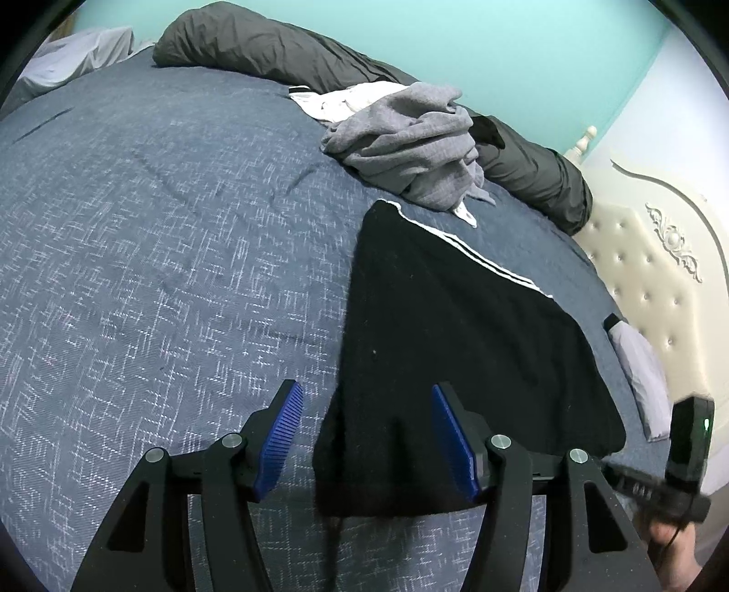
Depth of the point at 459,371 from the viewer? ~206 mm
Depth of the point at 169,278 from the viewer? ~150 mm
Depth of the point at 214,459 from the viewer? ~60 mm
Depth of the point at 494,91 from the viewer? ~792 mm
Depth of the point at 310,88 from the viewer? ~574 mm
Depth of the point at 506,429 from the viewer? ~196 mm
